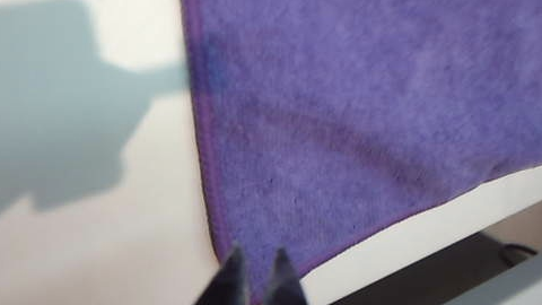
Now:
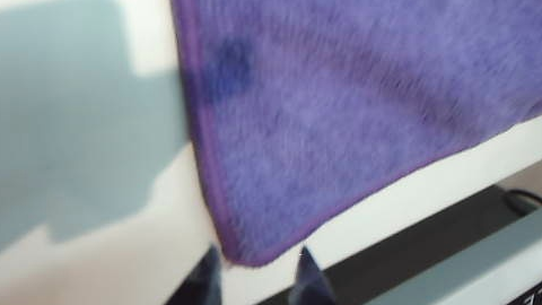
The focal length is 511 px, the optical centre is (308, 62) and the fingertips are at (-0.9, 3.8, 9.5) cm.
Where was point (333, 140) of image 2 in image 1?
[319, 198]
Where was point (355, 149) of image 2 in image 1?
[337, 206]
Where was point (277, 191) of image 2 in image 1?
[273, 242]
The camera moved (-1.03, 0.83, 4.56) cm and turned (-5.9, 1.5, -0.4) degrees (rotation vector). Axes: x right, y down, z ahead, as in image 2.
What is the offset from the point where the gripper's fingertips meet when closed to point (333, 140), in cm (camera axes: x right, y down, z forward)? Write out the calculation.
Match in image 1: (319, 198)
Lens distortion: small
With the camera's turn undone = (319, 198) rotated by (5.9, -1.5, 0.4) degrees = (305, 143)
Parallax in x = 305 − 333 = -28 px
Pixels from centre = 305 − 308 = -3 px
Depth = (focal length × move right − pixels from centre × move ahead) ÷ parallax = (511 × (-1.03) − (-3) × 4.56) ÷ (-28) = (-526.33 − (-13.68)) ÷ (-28) = -512.65 ÷ (-28) = 18.3 cm
Right of the camera = (x − centre x) × depth ÷ focal length = (333 − 308) × 18.3 ÷ 511 = 0.9 cm
Down from the camera = (y − centre y) × depth ÷ focal length = (140 − 62) × 18.3 ÷ 511 = 2.8 cm
From the fingertips = (right, down, depth) − fingertips = (0.9, 2.8, 18.3) − (-0.9, 3.8, 9.5) = (1.8, -1.0, 8.8) cm
Between the fingers? no
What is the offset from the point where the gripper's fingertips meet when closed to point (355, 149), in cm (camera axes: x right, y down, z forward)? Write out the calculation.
Match in image 1: (337, 206)
Lens distortion: small
With the camera's turn undone = (337, 206) rotated by (5.9, -1.5, 0.4) degrees = (322, 151)
Parallax in x = 322 − 355 = -33 px
Pixels from centre = 322 − 308 = 14 px
Depth = (focal length × move right − pixels from centre × move ahead) ÷ parallax = (511 × (-1.03) − 14 × 4.56) ÷ (-33) = (-526.33 − 63.84) ÷ (-33) = -590.17 ÷ (-33) = 17.9 cm
Right of the camera = (x − centre x) × depth ÷ focal length = (355 − 308) × 17.9 ÷ 511 = 1.6 cm
Down from the camera = (y − centre y) × depth ÷ focal length = (149 − 62) × 17.9 ÷ 511 = 3.0 cm
From the fingertips = (right, down, depth) − fingertips = (1.6, 3.0, 17.9) − (-0.9, 3.8, 9.5) = (2.5, -0.8, 8.4) cm
Between the fingers? no
